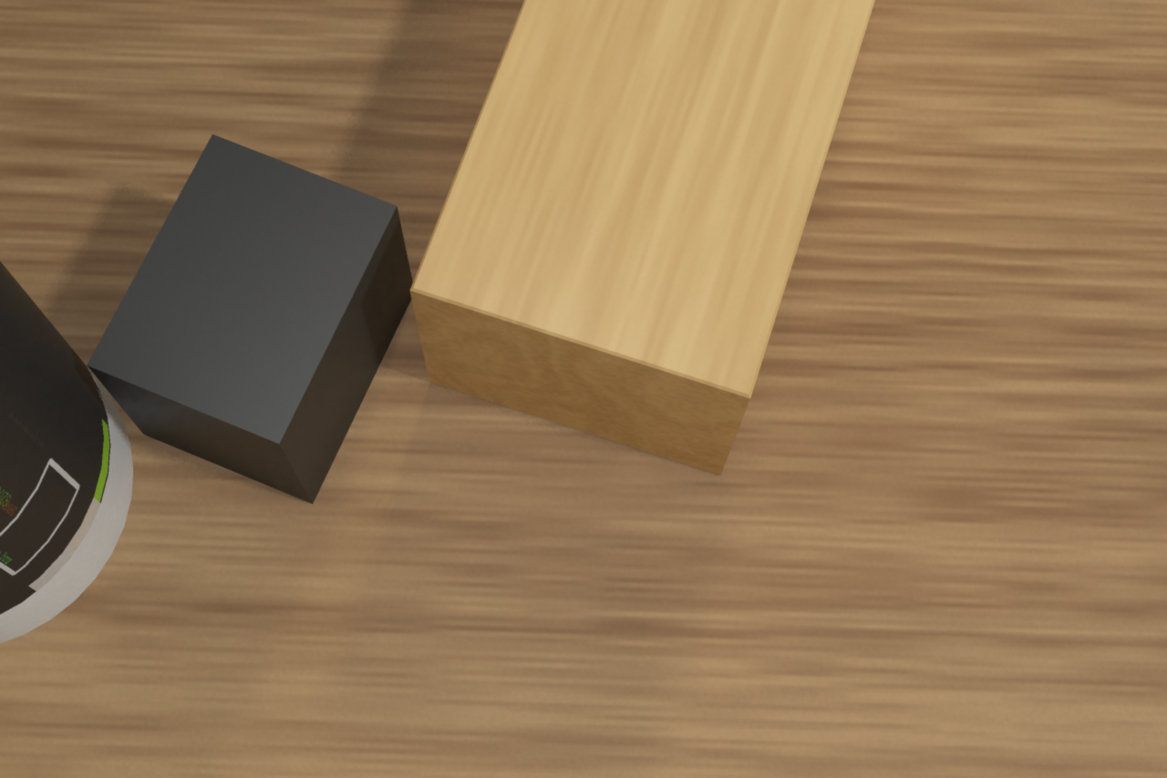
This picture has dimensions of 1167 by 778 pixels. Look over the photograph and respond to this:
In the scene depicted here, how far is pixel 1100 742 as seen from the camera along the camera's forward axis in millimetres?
257

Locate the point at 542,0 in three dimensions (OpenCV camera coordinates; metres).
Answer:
(-0.006, -0.060, 0.250)

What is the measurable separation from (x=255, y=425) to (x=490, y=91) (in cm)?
6.2

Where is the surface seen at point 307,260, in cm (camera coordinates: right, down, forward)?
(-4.2, -1.9, 24.2)

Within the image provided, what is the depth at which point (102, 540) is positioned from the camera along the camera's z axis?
0.843ft

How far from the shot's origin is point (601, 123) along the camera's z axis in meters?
0.243

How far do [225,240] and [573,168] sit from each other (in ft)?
0.177

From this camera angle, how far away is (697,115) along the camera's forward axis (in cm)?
24.4

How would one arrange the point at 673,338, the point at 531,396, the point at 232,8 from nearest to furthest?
1. the point at 673,338
2. the point at 531,396
3. the point at 232,8

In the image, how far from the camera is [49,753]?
253mm

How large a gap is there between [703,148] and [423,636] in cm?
9.0

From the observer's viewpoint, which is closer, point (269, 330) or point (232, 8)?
point (269, 330)

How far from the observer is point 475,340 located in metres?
0.245

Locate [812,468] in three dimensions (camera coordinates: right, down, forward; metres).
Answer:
(0.039, 0.013, 0.271)

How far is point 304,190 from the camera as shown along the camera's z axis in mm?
246

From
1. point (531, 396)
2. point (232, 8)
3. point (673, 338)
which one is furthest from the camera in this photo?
point (232, 8)

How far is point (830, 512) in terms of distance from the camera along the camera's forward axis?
268mm

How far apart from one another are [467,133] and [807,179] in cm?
7.4

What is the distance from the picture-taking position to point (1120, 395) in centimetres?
27.6

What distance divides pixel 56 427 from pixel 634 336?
0.083m

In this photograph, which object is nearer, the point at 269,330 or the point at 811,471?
the point at 269,330

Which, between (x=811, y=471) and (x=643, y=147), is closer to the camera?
(x=643, y=147)
